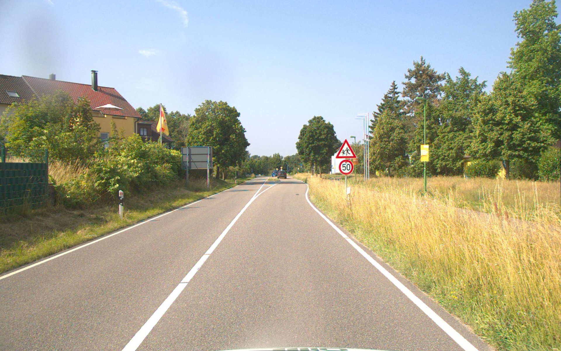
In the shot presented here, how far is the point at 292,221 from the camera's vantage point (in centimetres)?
1452

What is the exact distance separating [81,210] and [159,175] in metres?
13.7

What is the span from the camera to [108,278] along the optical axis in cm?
697

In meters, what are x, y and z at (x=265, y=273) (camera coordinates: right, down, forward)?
(-0.29, 1.45, 7.12)

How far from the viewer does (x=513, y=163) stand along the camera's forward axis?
127 ft

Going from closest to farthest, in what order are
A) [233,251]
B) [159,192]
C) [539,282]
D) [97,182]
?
[539,282], [233,251], [97,182], [159,192]

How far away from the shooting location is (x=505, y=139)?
3267 centimetres

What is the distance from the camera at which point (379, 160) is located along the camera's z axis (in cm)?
5858

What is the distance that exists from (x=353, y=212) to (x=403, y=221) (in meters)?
4.77

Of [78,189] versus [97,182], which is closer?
[78,189]

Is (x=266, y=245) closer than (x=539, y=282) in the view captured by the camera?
No

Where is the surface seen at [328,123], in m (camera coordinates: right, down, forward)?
(7.28, -7.85, 79.41)

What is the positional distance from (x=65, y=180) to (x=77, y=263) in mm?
10516

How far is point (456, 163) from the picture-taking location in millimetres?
49819

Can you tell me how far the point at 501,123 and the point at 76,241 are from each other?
30801 millimetres

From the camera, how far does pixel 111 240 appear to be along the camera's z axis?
11211 millimetres

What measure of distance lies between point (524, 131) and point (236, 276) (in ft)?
100

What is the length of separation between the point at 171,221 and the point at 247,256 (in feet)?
23.7

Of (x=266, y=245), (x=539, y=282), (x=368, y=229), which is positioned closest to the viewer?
(x=539, y=282)

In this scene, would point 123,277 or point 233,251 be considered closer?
point 123,277

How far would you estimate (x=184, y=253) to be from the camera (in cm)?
908

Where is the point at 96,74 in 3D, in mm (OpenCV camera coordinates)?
(-22826, -11277, 57129)

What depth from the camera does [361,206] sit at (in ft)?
39.8
